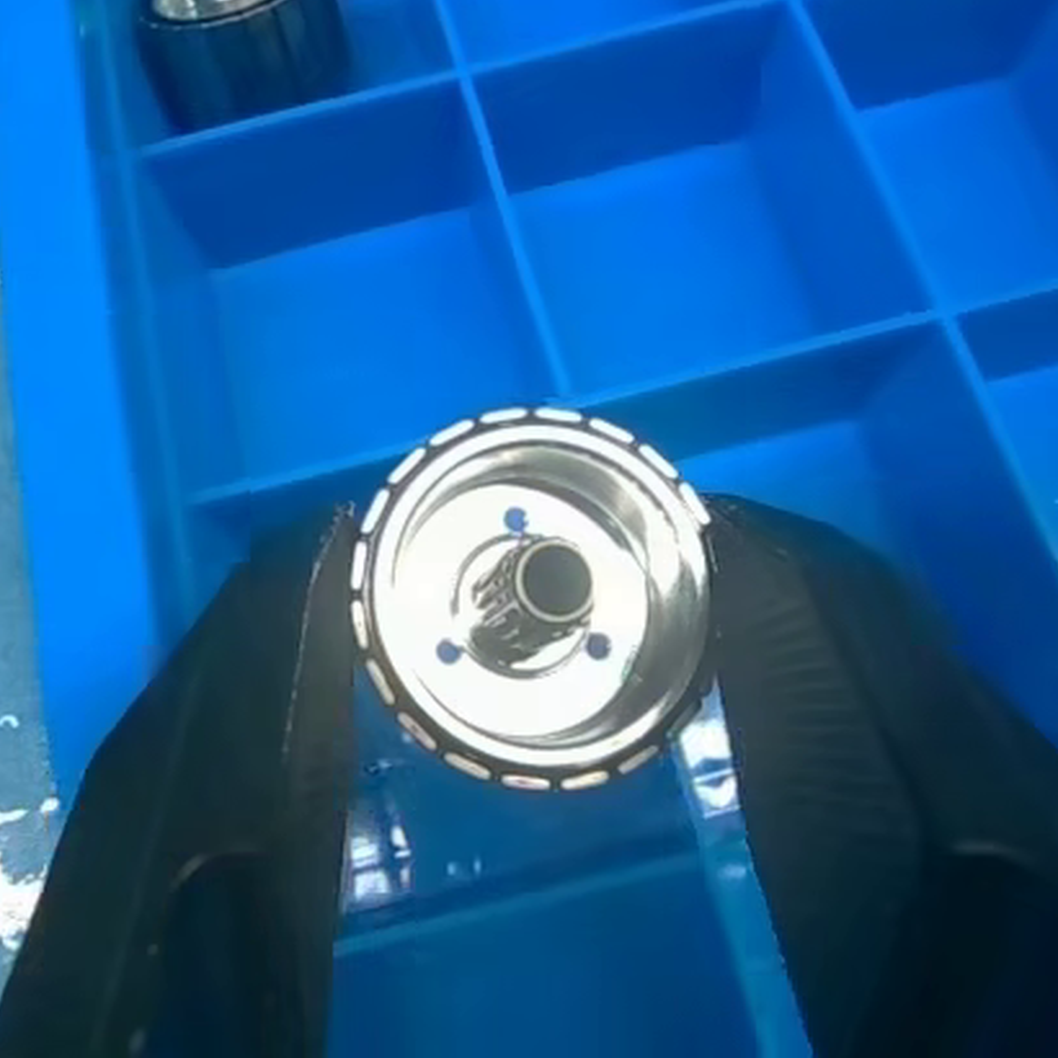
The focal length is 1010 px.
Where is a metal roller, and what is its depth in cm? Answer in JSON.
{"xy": [241, 27], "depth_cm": 16.4}
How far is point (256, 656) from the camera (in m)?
0.08
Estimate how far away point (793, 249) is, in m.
0.17
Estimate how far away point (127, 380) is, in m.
0.12
